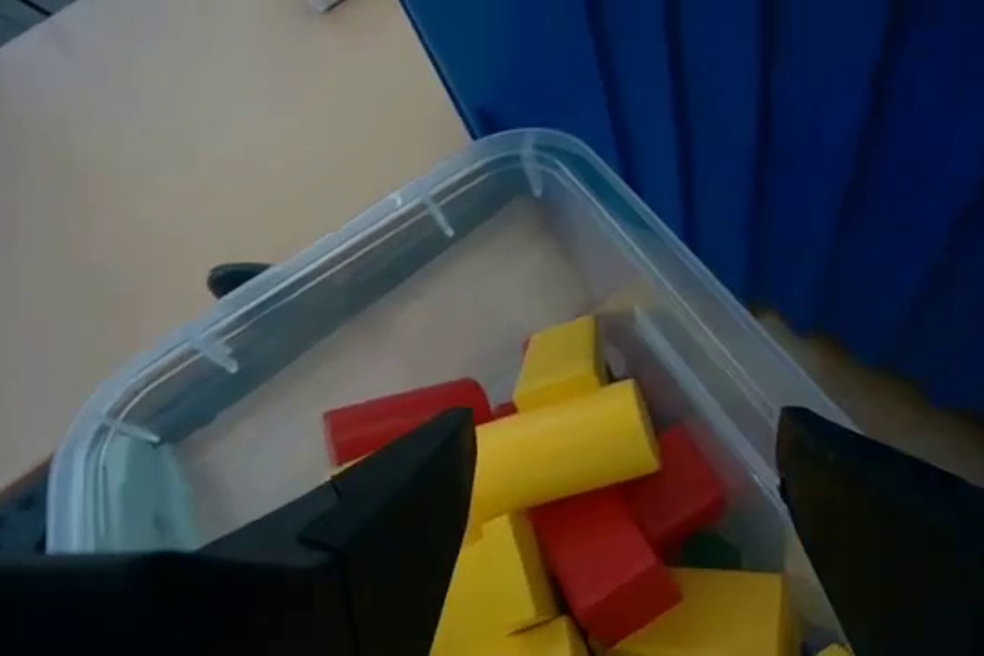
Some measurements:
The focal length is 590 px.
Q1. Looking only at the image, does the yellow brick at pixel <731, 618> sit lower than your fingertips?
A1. yes

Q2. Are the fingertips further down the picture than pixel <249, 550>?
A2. no

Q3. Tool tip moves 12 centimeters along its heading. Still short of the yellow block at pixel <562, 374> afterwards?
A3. no

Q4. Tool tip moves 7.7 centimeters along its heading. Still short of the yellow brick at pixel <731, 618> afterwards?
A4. no

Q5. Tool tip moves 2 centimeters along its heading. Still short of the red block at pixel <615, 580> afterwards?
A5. yes

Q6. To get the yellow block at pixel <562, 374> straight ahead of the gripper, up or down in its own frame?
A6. down

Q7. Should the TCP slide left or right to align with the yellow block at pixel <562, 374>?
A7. left

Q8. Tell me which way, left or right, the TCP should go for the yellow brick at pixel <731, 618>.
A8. right

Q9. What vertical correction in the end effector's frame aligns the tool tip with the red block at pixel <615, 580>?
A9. down: 7.2 centimeters

